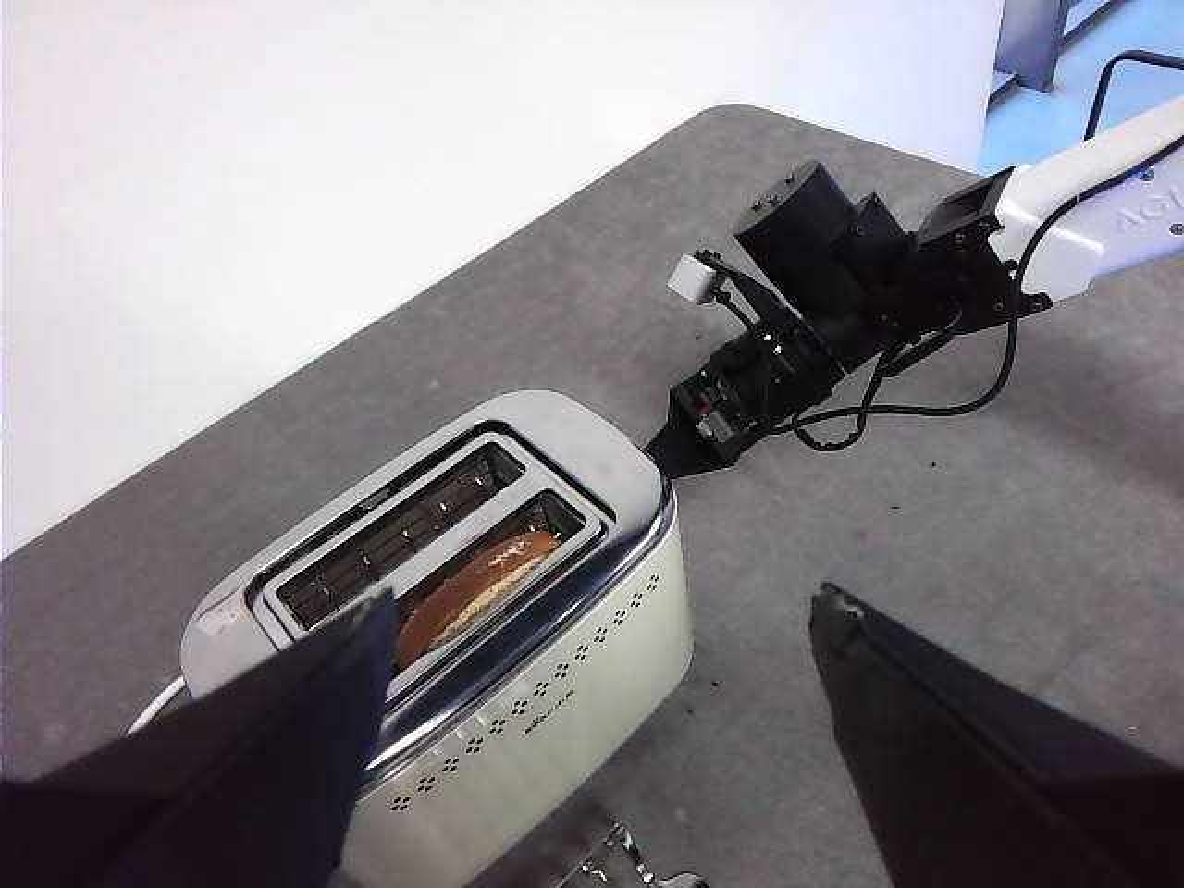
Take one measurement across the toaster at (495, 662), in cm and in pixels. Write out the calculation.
Actual size: about 21.7 cm
Edges: (348, 492), (591, 773)
Size in the image = sqrt((591 - 348)^2 + (773 - 492)^2) = 371 px
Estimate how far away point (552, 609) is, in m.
0.404
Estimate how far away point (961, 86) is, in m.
1.604
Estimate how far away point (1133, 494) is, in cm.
61.0
